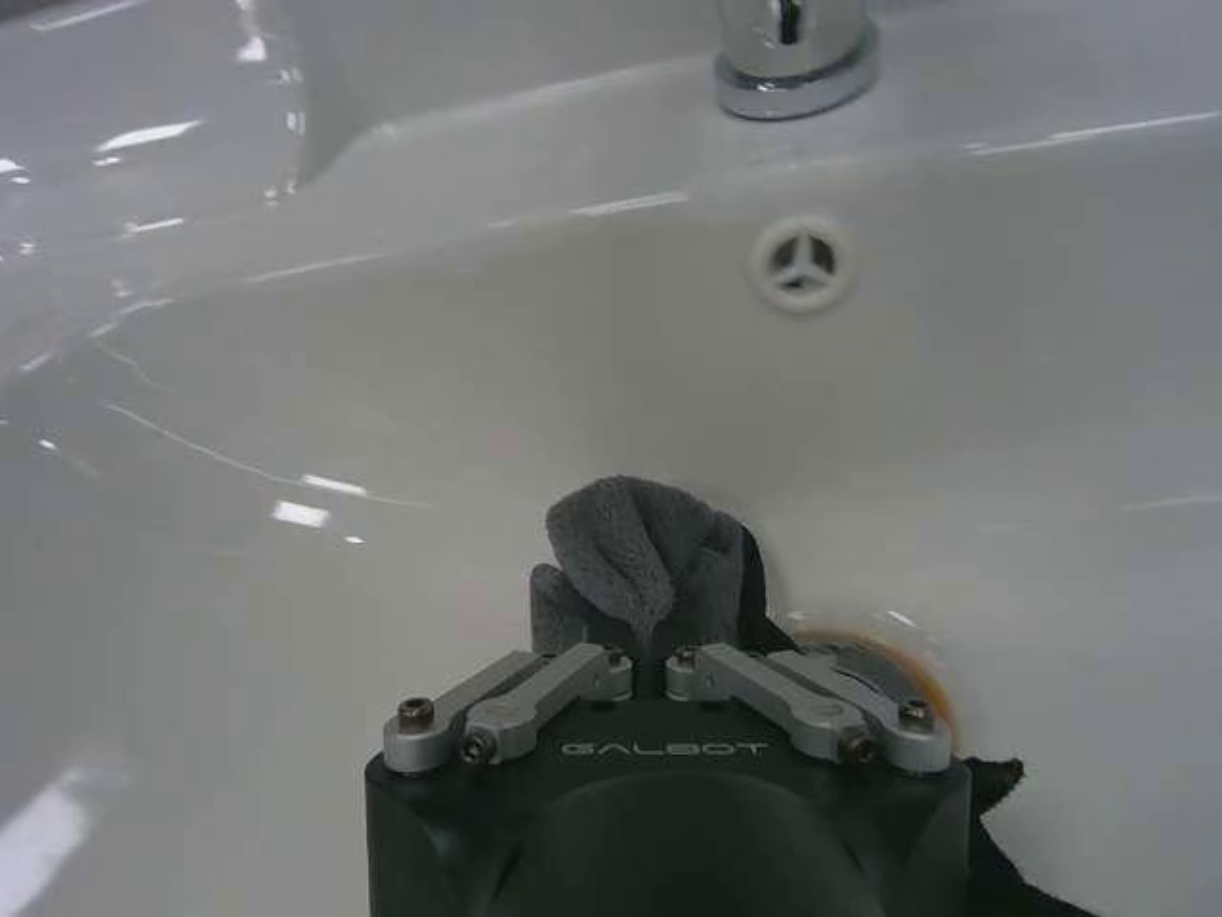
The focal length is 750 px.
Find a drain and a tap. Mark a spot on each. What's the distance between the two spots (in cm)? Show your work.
Drain: pixel (799, 268), depth ≈ 21.2 cm
Tap: pixel (795, 58), depth ≈ 21.7 cm
Difference in the image plane ≈ 6.3 cm
Depth difference = 21.7 − 21.2 = 0.5 cm
Distance = √(difference in the image plane² + depth difference²) = √(6.3² + 0.5²) = 6.3 cm
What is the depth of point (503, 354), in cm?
24.7
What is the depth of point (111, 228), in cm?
30.0
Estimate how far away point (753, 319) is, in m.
0.223
